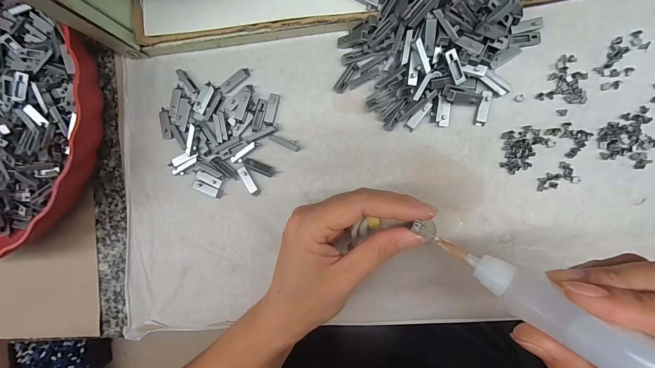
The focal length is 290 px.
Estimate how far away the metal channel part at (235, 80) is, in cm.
23.5
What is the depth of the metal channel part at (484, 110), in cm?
21.5
